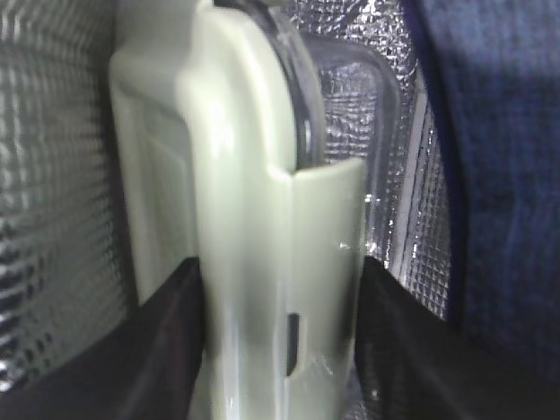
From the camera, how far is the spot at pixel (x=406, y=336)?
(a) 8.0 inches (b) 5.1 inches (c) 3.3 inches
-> (c) 3.3 inches
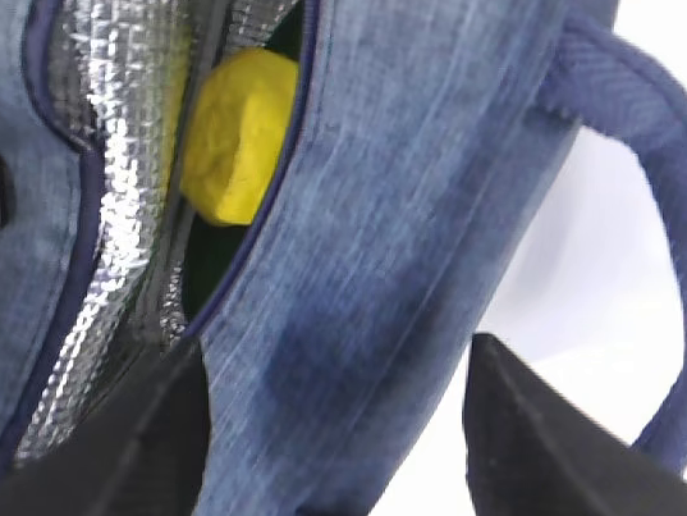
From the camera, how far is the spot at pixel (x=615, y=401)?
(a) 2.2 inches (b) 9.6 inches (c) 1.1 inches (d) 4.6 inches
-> (b) 9.6 inches
